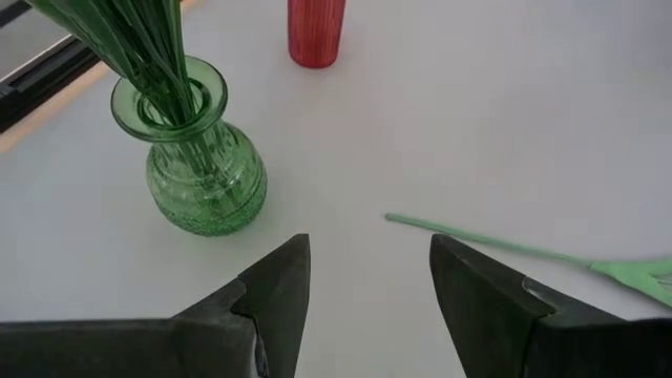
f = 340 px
Operator: Give the sideways, vertical and forward/back distances from the fingertips to the red vase located at 311,42. (Unit: inches) Reply in plain English.
Robot: To touch the red vase located at 311,42, the robot must shift its gripper 1.5 inches left, 3.1 inches up and 9.7 inches forward.
Operator: What would it take, sideways and vertically, for the arm to point at the green vase located at 206,172? (Unit: inches) Reply in plain English.
Robot: Aiming the tool tip at the green vase located at 206,172 without moving forward requires 3.3 inches left and 0.1 inches up.
Operator: how far ahead along the gripper direction is the green vase located at 206,172
(Unit: inches) Reply in plain English.
Robot: Along where the gripper points, the separation between its tips and the green vase located at 206,172 is 3.2 inches.
